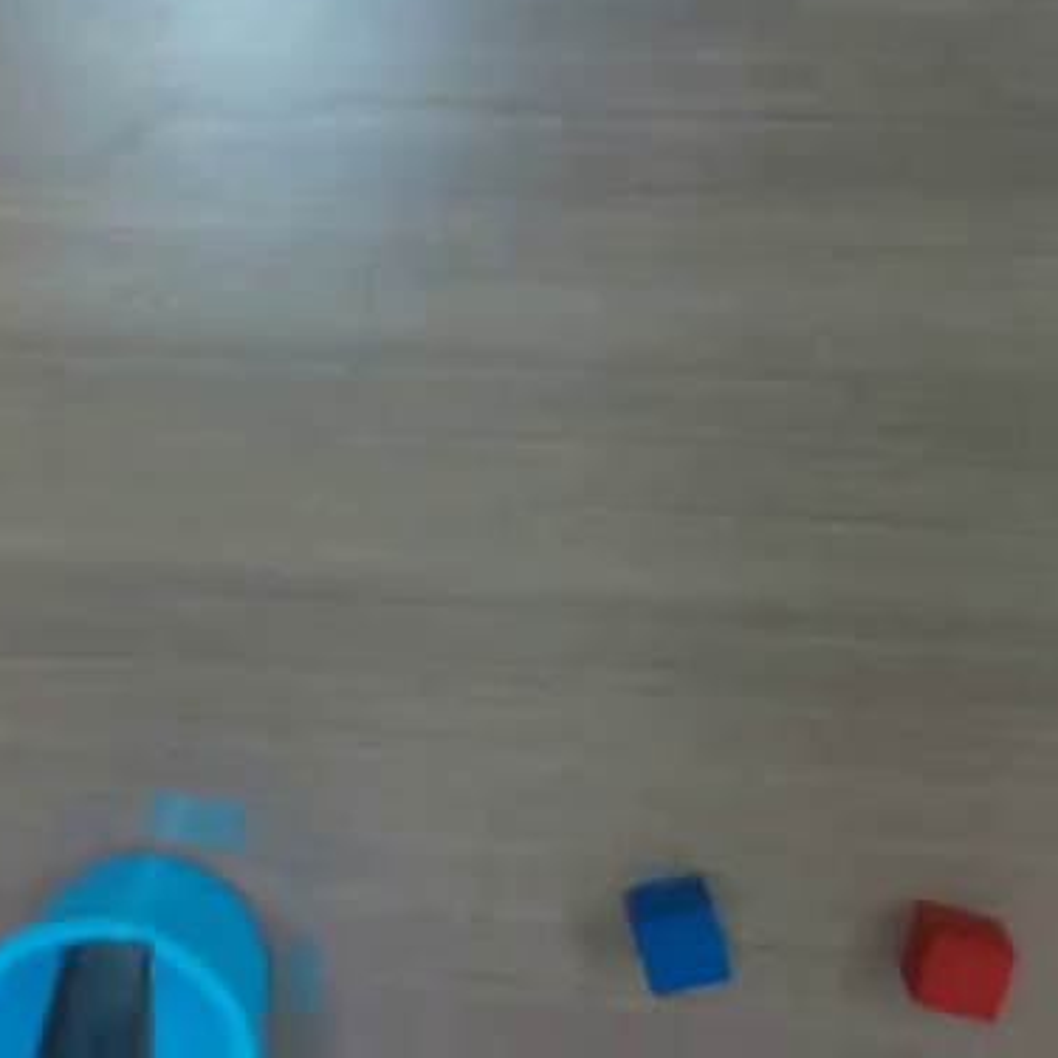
Input: How wide do my fingers need to spread to hold the dark-blue cube at (675, 929)?
Output: 2.7cm.
